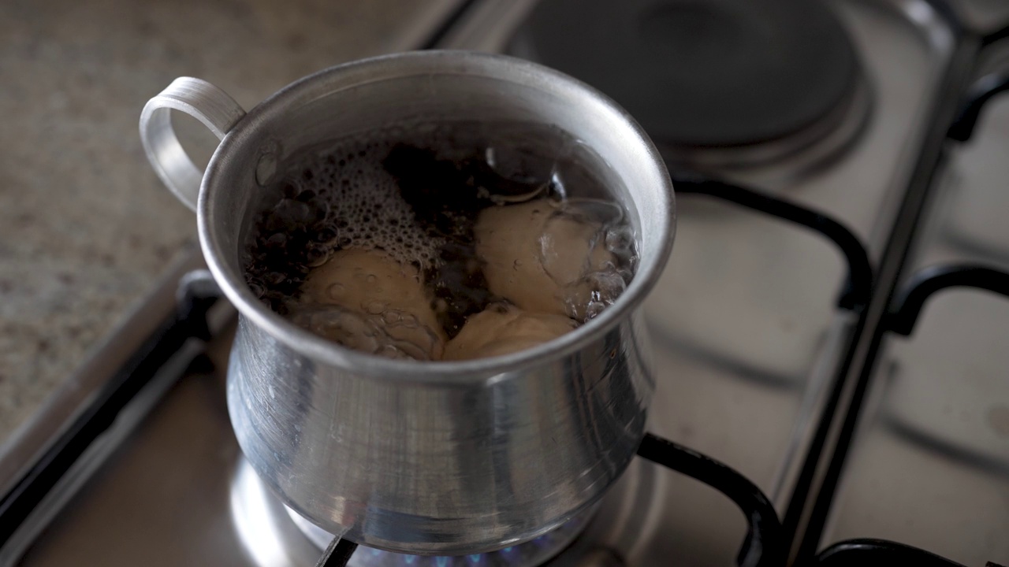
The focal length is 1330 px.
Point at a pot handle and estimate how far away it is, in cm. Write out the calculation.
Location: (168, 140)
Opposite edges: (165, 186), (202, 79)
Size in the image = √((202 − 165)² + (186 − 79)²) = 113 px
Physical size ≈ 3.8 cm
Depth = focal length × physical size / size in the image = 1330 × 3.8 / 113 = 44.7 cm
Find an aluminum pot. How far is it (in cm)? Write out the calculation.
Location: (422, 411)
Opposite edges: (298, 83), (532, 535)
Size in the image = √((532 − 298)² + (535 − 83)²) = 509 px
Physical size ≈ 16.6 cm
Depth = focal length × physical size / size in the image = 1330 × 16.6 / 509 = 43.4 cm
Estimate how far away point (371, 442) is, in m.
0.417
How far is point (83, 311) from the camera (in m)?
0.621
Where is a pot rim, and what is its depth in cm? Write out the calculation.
Location: (427, 368)
Opposite edges: (197, 219), (673, 219)
Size in the image = 673 − 197 = 476 px
Physical size ≈ 14.5 cm
Depth = focal length × physical size / size in the image = 1330 × 14.5 / 476 = 40.5 cm
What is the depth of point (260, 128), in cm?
44.4
